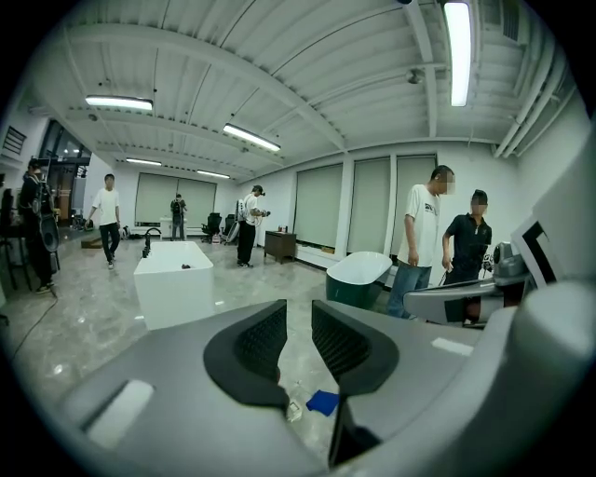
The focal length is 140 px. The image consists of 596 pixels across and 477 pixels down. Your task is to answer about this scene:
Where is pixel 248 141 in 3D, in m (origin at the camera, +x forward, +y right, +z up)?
(2.795, -1.214, 2.164)

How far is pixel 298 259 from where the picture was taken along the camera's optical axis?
370.2 cm

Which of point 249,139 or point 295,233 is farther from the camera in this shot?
point 295,233

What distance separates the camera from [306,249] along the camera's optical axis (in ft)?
11.407

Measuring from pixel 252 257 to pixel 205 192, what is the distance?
376.1 cm

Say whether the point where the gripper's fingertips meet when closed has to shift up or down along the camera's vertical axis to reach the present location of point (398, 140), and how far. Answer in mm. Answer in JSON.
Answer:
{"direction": "up", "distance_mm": 1669}

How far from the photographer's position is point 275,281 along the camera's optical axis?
2341mm

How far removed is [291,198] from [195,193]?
4.136 metres

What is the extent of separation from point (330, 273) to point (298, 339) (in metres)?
0.822

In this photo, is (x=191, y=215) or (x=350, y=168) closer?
(x=350, y=168)

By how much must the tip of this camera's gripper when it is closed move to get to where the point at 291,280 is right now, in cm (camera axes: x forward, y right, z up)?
(237.0, -16.4, -80.0)

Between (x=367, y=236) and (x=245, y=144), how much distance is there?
339.4cm

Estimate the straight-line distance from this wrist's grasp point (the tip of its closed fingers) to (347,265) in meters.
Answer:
2.128

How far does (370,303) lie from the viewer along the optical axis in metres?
1.519

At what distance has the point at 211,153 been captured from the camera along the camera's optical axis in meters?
3.347

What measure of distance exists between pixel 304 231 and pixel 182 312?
313.2cm

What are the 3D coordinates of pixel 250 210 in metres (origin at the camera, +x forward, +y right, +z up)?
(2.512, -0.942, 0.452)

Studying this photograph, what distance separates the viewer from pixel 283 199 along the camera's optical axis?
411.1 centimetres

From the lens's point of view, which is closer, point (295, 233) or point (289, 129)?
point (289, 129)

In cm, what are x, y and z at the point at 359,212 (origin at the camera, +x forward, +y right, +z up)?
(272.4, 121.4, 43.8)

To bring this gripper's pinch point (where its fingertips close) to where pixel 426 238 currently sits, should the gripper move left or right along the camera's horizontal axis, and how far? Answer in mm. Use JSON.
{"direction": "right", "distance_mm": 1069}

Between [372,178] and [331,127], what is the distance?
1252 mm

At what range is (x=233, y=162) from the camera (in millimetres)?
4112

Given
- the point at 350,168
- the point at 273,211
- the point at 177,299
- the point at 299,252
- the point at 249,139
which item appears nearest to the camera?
the point at 177,299

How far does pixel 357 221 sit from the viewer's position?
276.4 centimetres

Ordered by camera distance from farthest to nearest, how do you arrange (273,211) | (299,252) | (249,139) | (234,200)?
(234,200) → (273,211) → (299,252) → (249,139)

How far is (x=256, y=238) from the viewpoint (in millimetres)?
5154
